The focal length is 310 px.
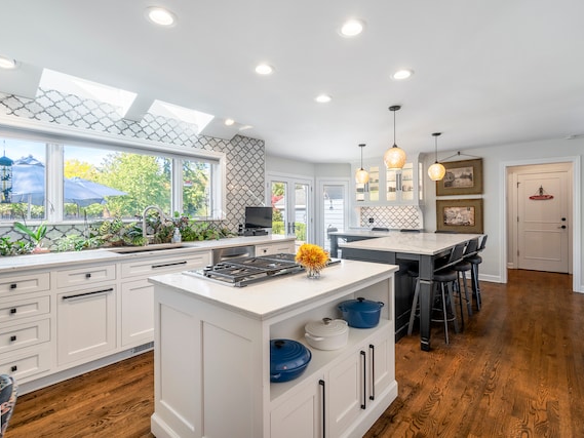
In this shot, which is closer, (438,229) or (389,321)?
(389,321)

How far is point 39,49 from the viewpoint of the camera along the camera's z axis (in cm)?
223

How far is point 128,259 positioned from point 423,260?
2.64 metres

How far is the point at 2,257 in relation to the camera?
2.55 metres

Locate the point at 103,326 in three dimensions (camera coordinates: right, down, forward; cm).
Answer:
(-156, 89, 259)

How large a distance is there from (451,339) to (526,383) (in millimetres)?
835

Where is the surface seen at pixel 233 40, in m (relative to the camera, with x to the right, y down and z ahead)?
(-0.39, -1.21, 2.11)

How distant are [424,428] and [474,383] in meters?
0.75

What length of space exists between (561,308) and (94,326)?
5298 millimetres

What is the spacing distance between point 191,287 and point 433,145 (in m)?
5.03

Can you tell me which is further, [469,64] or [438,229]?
[438,229]

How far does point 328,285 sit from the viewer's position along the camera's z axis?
1605 millimetres

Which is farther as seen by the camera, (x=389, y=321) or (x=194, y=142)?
(x=194, y=142)

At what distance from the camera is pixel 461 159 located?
572cm

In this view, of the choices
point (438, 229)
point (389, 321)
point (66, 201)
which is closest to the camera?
point (389, 321)

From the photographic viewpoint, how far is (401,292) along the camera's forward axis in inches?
133

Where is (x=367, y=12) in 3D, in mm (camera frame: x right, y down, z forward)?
(443, -1200, 1796)

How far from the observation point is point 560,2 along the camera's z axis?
1.72 m

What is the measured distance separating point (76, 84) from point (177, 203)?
1.62m

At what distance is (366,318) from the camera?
1904mm

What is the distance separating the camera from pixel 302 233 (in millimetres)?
6814

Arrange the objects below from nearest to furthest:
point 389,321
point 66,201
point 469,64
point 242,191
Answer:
point 389,321, point 469,64, point 66,201, point 242,191

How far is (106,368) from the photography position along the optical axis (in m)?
2.60
